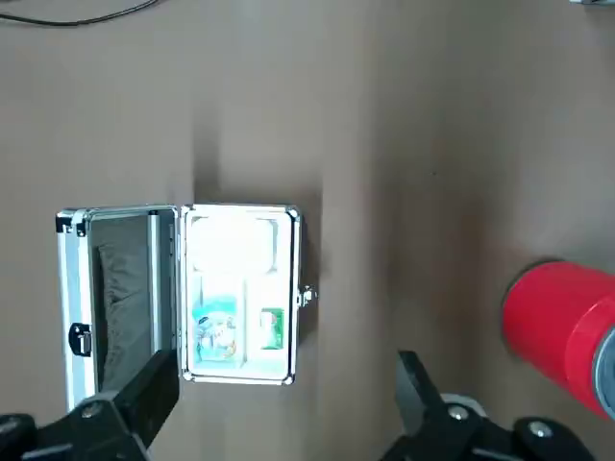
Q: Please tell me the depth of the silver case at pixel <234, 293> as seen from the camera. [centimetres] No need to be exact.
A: 54 centimetres.
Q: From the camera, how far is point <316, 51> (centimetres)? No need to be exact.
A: 59 centimetres.
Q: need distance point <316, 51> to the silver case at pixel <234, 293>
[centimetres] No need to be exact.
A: 40 centimetres.
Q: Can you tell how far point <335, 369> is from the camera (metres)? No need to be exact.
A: 0.65 metres.
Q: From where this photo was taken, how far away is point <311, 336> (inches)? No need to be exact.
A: 25 inches.
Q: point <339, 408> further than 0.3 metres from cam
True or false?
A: True.
